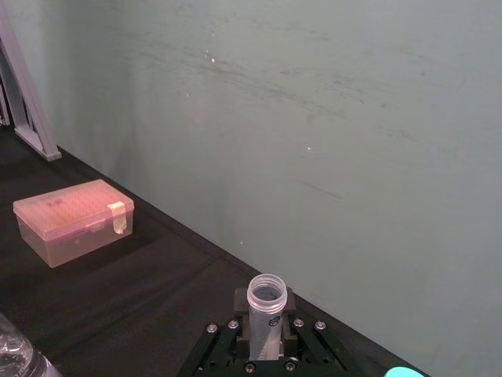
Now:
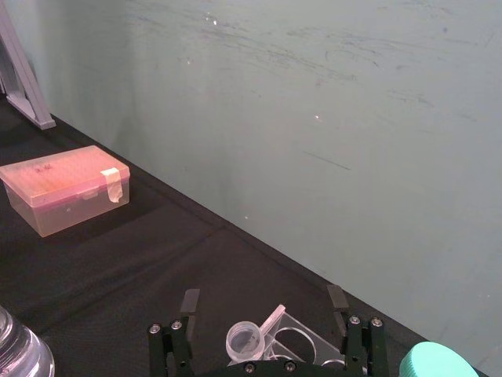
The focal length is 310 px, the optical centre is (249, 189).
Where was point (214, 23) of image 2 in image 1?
[212, 60]
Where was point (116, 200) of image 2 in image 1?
[120, 231]
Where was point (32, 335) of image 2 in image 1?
[48, 363]
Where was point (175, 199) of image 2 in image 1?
[175, 229]
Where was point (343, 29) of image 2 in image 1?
[332, 70]
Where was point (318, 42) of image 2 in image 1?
[309, 81]
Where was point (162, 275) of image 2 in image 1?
[164, 304]
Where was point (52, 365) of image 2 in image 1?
out of view
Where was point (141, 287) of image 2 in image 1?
[145, 315]
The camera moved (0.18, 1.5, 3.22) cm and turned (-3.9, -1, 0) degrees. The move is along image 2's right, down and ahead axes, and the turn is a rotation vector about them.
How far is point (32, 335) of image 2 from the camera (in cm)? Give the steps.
In image 1: (48, 363)
Lens distortion: small
With the camera's turn undone = (48, 363) rotated by (3.9, 1, 0) degrees = (62, 335)
Parallax in x = 62 - 32 = 30 px
Pixels from centre = 62 - 249 = -187 px
Depth = (focal length · move right - pixels from centre · move ahead) / parallax = (310 · 0.18 - (-187) · 3.22) / 30 = (55.8 - (-602.14)) / 30 = 657.94 / 30 = 21.9 cm
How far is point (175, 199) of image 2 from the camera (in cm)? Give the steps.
In image 1: (175, 229)
Lens distortion: small
With the camera's turn undone = (175, 229) rotated by (3.9, 1, 0) degrees = (181, 208)
Parallax in y = 208 - 199 = 9 px, too small to triangulate
Estimated depth ≈ 44.4 cm
